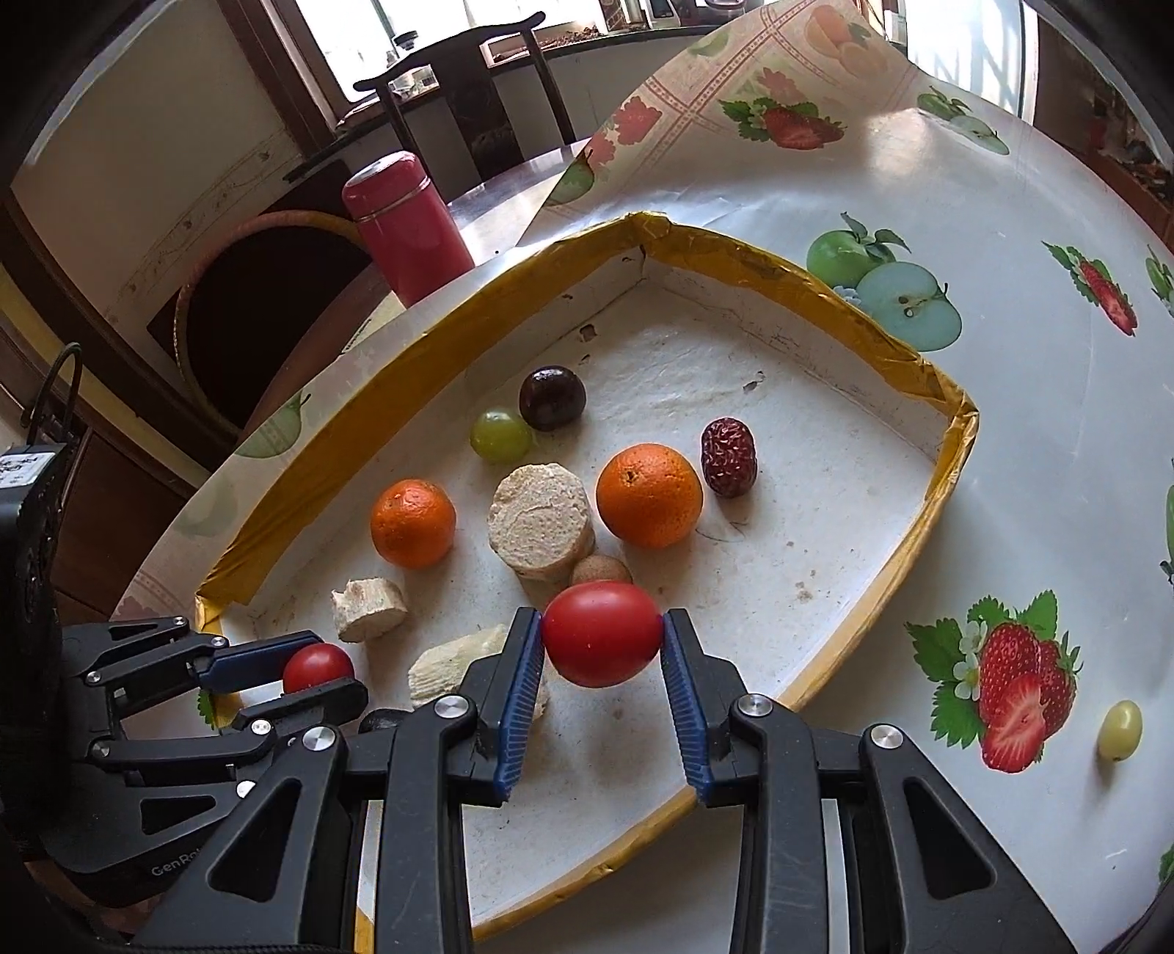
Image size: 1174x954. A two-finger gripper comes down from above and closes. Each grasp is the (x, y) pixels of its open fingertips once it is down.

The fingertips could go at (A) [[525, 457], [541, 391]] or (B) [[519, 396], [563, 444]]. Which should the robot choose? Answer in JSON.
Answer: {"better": "B", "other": "finger_hits_object"}

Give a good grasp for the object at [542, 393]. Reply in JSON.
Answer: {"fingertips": [[509, 397], [558, 456]]}

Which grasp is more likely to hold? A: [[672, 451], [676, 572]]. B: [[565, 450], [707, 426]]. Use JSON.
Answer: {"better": "A", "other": "misses"}

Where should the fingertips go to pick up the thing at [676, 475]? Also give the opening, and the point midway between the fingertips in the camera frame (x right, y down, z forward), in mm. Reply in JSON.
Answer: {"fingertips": [[572, 523], [728, 493]], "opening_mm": 57, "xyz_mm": [18, 1, 158]}

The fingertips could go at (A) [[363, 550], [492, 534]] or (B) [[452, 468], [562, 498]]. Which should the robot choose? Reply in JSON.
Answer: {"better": "A", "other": "misses"}

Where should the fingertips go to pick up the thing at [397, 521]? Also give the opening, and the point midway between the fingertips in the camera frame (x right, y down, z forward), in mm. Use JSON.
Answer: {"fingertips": [[355, 552], [506, 527]], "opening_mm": 73, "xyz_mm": [-71, 14, 171]}

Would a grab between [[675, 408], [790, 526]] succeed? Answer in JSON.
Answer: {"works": true}

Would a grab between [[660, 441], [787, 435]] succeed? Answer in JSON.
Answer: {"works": true}

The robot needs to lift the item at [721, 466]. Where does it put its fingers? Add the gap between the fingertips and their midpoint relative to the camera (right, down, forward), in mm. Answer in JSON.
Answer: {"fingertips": [[688, 421], [768, 514]], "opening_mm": 50, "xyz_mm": [48, -15, 163]}

